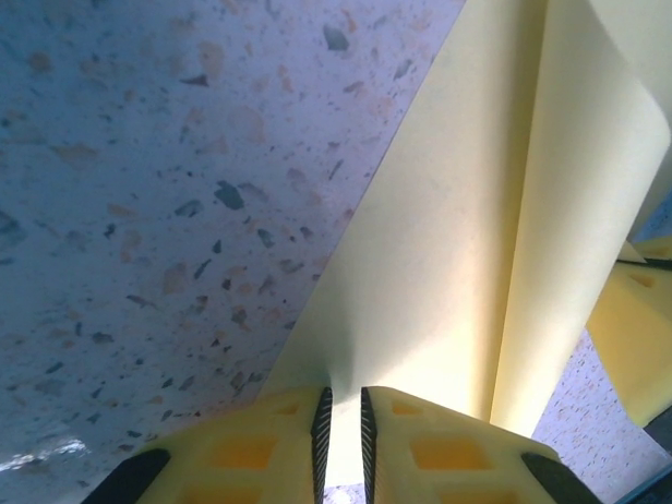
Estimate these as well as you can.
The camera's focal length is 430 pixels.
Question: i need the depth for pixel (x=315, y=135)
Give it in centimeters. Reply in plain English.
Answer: The depth is 6.4 cm.

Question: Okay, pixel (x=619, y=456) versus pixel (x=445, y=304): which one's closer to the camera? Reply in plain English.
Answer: Pixel (x=445, y=304) is closer.

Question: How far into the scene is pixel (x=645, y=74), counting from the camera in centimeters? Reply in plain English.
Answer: Estimated at 9.6 cm.

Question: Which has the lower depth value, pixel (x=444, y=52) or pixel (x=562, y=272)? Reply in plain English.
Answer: Should be pixel (x=444, y=52).

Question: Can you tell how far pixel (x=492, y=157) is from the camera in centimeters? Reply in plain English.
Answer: Around 8.4 cm.

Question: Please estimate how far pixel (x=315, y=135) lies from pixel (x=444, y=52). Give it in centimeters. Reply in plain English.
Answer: Close to 2.6 cm.

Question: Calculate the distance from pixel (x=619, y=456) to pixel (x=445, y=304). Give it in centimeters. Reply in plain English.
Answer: About 24.5 cm, straight-line.

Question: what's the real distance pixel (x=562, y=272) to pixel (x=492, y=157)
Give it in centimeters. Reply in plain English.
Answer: Estimated: 3.3 cm.

